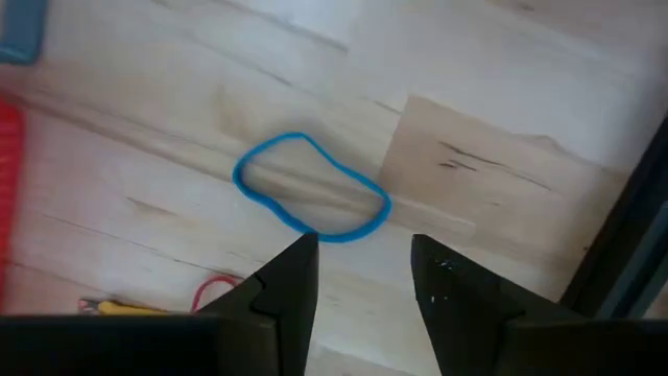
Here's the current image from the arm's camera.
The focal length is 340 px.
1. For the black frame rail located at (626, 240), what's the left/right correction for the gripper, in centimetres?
right by 11.6 centimetres
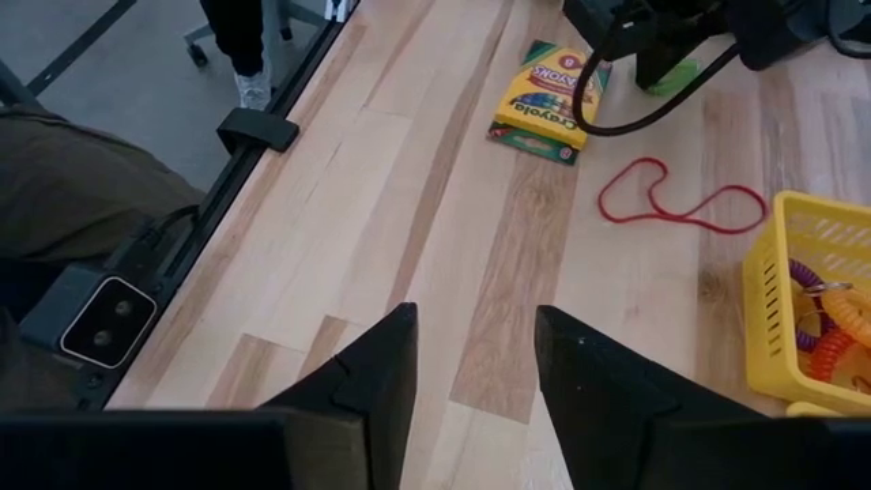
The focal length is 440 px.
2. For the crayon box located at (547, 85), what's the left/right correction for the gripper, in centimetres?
right by 7.9 centimetres
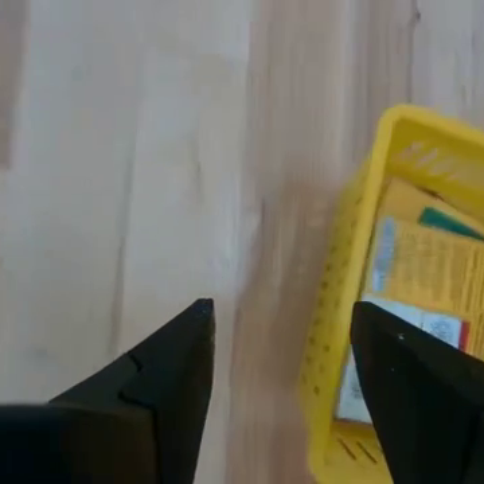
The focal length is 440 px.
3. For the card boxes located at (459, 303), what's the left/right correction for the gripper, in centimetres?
right by 6.5 centimetres
